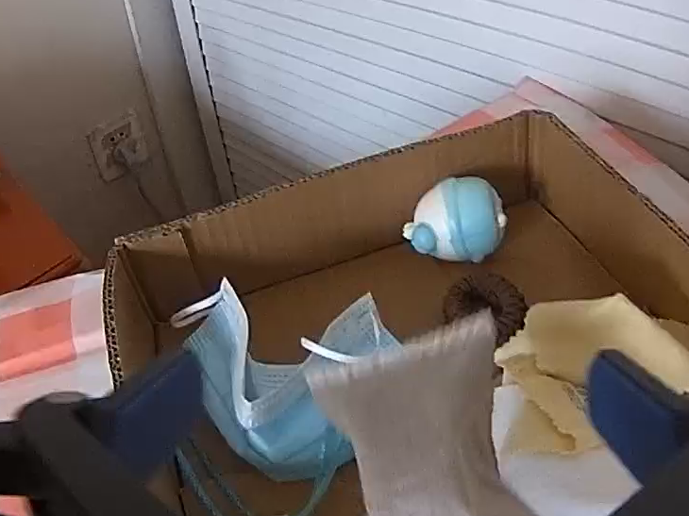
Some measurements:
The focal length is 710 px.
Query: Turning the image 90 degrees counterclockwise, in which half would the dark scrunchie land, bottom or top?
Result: top
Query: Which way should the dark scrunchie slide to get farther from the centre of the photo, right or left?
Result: right
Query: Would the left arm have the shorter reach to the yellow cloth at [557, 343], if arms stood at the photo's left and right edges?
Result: no
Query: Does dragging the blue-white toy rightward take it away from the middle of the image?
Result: yes
